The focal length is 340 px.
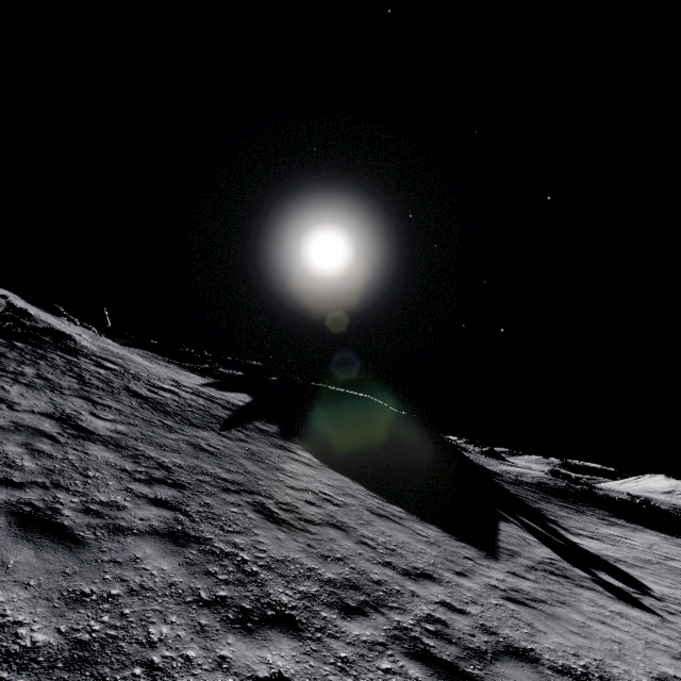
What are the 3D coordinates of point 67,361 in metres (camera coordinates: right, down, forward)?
(-13.10, 1.00, 16.34)

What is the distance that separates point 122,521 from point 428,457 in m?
27.4

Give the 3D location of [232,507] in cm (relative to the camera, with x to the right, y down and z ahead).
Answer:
(-236, 364, 745)

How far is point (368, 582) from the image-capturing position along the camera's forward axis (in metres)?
6.32

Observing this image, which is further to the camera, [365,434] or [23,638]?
[365,434]

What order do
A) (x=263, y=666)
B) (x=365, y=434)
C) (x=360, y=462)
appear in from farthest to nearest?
(x=365, y=434) → (x=360, y=462) → (x=263, y=666)

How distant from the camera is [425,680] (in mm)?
4328

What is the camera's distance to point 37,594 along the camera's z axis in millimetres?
3699

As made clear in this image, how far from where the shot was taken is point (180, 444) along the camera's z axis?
10.3m

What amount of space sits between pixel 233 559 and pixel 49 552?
2471 mm

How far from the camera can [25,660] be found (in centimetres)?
302

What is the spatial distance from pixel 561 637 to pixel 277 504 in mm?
6325

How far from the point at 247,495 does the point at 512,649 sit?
19.6ft

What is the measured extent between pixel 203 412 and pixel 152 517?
34.7ft

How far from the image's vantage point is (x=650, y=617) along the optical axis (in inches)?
356

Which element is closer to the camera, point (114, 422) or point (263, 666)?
point (263, 666)

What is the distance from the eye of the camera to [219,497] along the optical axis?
25.3ft

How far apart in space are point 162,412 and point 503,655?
41.3 ft

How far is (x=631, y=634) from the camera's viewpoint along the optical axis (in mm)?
7629

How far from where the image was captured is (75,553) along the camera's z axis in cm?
446

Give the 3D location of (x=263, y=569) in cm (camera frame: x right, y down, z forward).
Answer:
(-126, 375, 556)

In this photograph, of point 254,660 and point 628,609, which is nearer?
point 254,660

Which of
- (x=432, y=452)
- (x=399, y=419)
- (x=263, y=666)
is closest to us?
(x=263, y=666)
